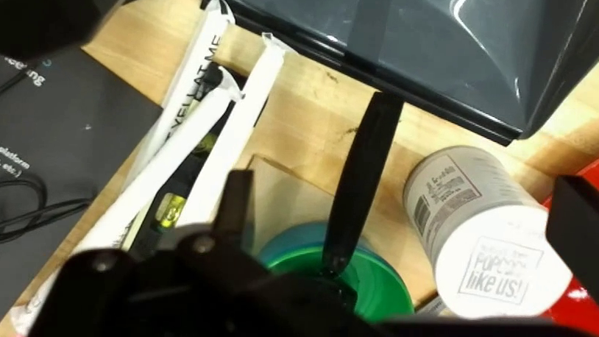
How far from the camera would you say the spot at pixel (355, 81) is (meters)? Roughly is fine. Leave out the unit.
0.35

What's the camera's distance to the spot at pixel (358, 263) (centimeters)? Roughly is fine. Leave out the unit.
39

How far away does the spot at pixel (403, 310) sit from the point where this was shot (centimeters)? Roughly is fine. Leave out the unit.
38

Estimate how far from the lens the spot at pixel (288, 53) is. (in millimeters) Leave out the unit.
337

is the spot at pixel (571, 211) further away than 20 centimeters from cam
no

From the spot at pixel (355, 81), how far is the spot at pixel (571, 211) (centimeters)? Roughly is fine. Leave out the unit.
21

